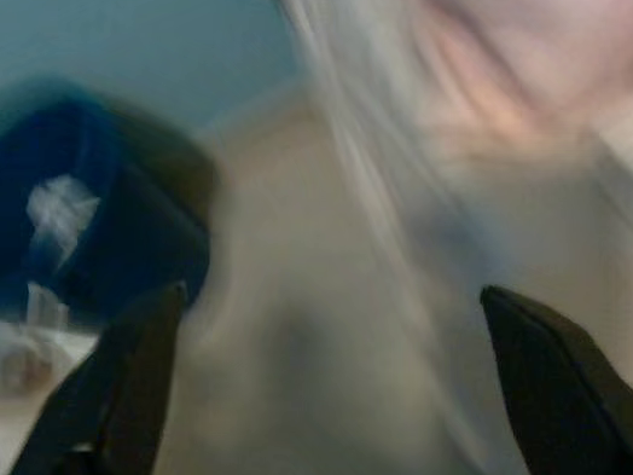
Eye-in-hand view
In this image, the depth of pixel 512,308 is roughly 99 mm.
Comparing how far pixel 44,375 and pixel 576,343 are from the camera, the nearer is pixel 576,343.
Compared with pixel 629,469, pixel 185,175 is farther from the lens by 744 mm.
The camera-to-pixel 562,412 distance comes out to 80 mm.
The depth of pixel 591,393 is 75 mm.
